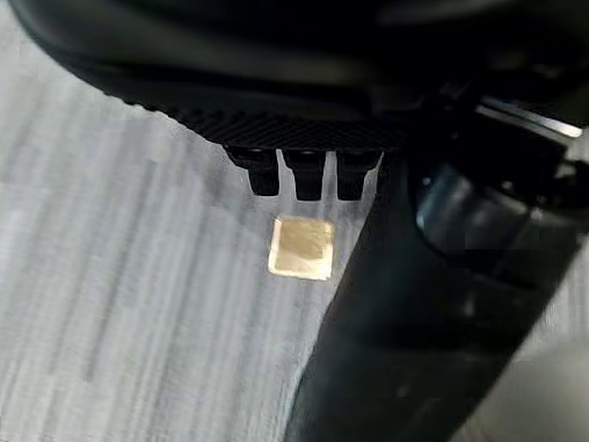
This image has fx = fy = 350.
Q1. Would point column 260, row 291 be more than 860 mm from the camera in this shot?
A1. No.

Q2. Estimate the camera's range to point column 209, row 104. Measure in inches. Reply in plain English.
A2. Point column 209, row 104 lies at roughly 2.7 in from the camera.

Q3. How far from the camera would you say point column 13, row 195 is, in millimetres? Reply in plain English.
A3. The camera sees point column 13, row 195 at a depth of 840 mm.

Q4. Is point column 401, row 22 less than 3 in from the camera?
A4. Yes.

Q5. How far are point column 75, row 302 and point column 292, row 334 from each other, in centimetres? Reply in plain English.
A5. The distance separating point column 75, row 302 and point column 292, row 334 is roughly 43.1 cm.

